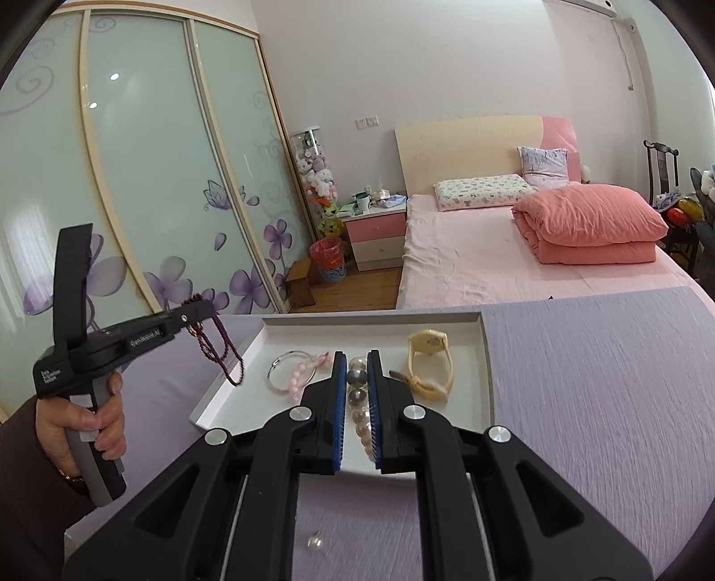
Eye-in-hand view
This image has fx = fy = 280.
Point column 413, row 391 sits 0.272 m from the camera.
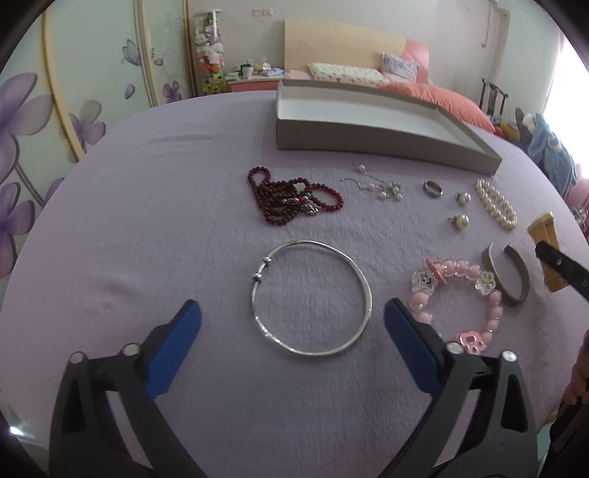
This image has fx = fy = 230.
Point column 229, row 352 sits 0.104 m from the camera.
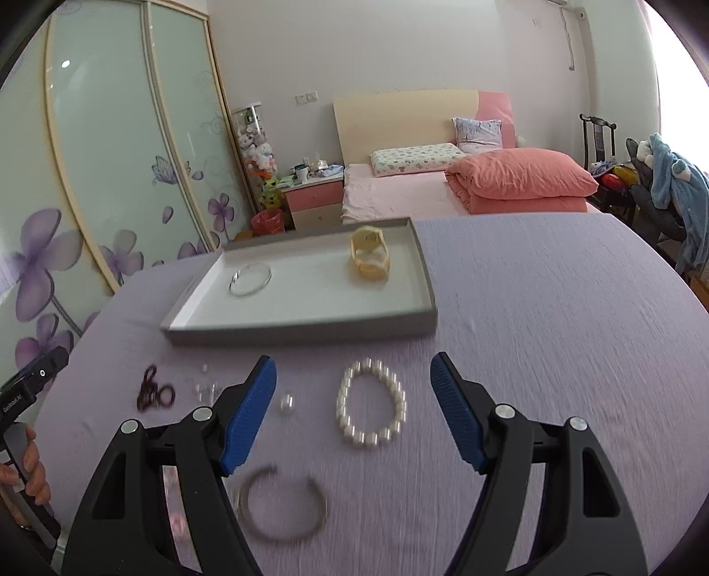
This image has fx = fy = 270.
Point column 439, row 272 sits 0.328 m from the camera.
